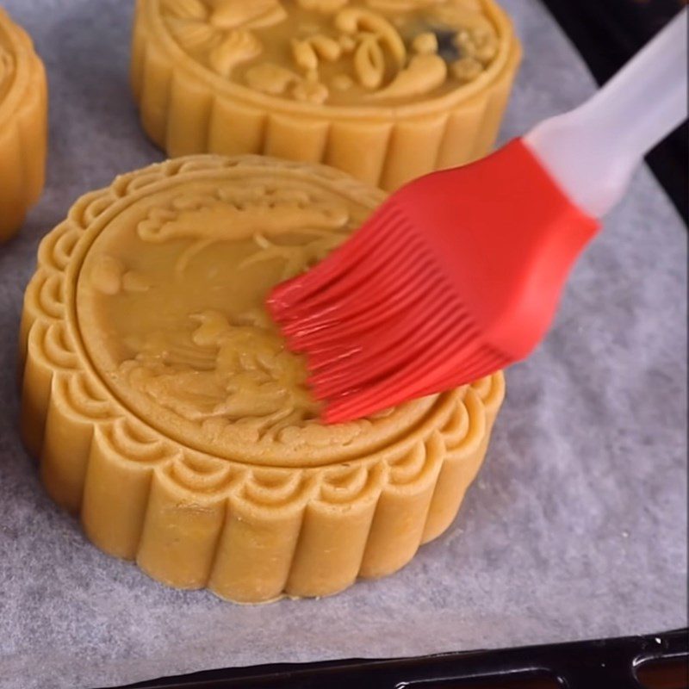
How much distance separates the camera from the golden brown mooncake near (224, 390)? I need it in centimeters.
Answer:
Roughly 30 cm from the viewpoint.
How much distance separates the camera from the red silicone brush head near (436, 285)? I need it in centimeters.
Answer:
Roughly 28 cm from the viewpoint.
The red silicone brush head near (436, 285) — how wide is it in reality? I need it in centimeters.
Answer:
Just about 3 cm.
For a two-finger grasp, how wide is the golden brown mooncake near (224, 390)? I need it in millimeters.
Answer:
80 mm wide.
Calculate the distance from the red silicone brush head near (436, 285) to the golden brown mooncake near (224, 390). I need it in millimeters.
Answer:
About 42 mm.
